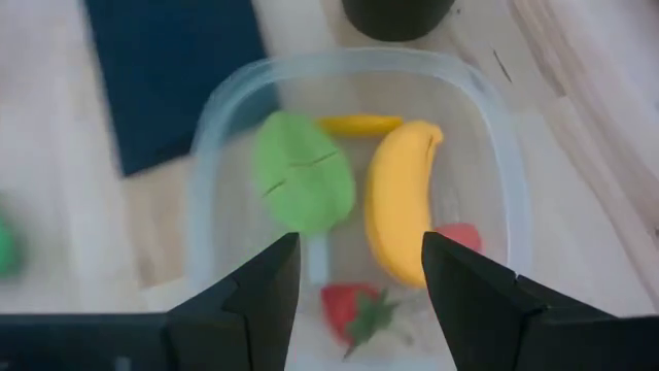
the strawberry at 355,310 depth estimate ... 172 mm.
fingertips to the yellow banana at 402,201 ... 78 mm.
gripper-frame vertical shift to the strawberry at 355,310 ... Down: 63 mm.
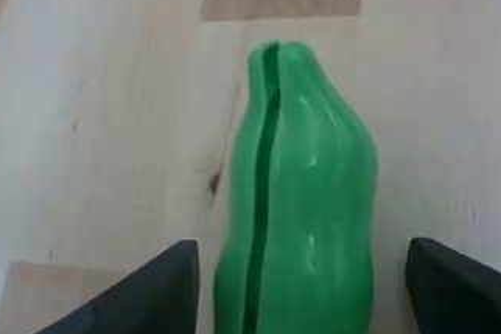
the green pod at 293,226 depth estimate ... 94 mm.
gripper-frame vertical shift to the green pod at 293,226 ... Up: 13 mm.
